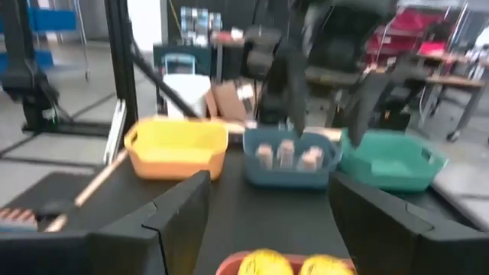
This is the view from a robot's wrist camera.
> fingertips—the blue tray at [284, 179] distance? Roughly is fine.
around 412mm
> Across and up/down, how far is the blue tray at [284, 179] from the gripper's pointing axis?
right: 69mm, down: 202mm
